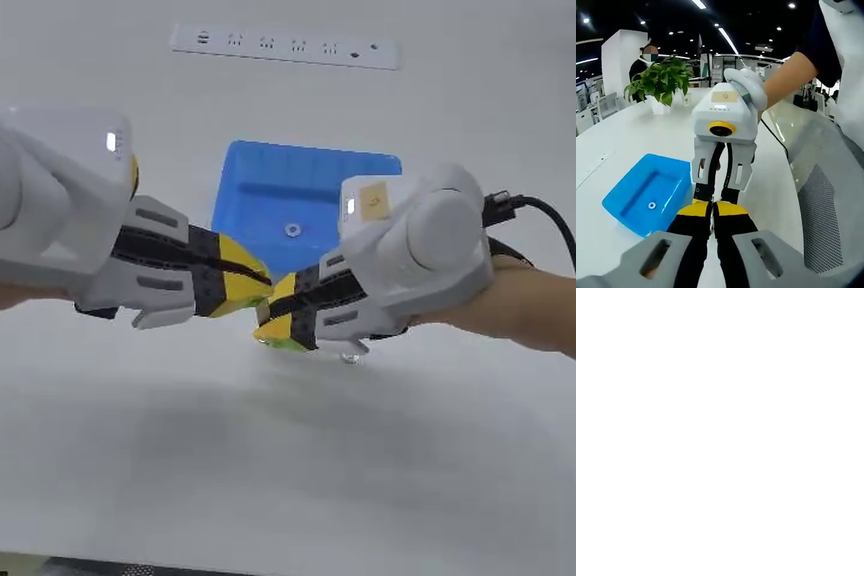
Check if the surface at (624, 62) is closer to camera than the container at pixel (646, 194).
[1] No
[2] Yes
1
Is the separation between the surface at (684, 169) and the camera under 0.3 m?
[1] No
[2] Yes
2
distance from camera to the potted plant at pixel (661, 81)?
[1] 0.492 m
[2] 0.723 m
1
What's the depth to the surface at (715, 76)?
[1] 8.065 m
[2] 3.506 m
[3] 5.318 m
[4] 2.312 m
3
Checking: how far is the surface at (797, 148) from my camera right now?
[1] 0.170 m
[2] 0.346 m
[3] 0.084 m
2
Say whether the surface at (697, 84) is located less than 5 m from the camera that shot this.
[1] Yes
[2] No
1
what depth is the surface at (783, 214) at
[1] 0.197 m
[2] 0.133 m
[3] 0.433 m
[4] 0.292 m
1
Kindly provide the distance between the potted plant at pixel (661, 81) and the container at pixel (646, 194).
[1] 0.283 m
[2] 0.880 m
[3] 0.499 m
3
